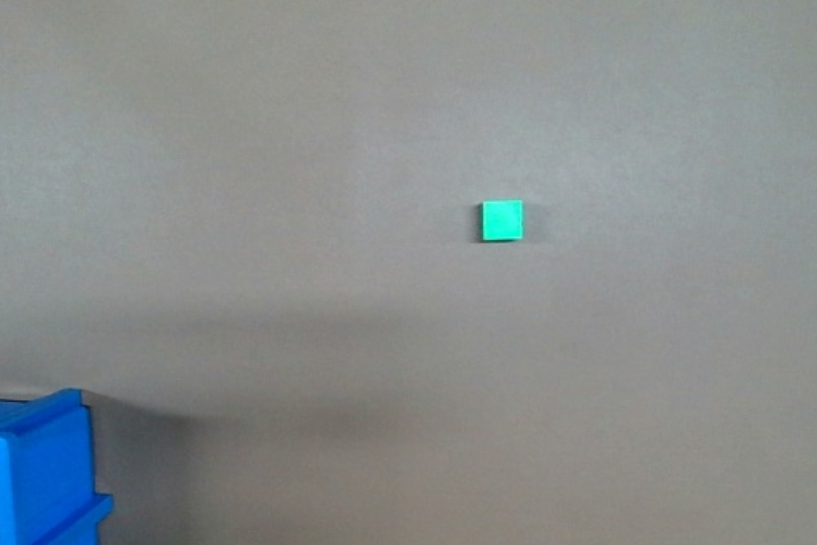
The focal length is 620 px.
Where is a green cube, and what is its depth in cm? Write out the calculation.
Position in the image: (501, 215)
Opposite edges: (482, 220), (523, 220)
Size in the image = 523 − 482 = 41 px
Physical size ≈ 3.7 cm
Depth = focal length × physical size / size in the image = 620 × 3.7 / 41 = 56.0 cm
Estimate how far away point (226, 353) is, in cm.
62.0
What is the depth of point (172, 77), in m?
0.57
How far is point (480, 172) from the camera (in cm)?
57.7
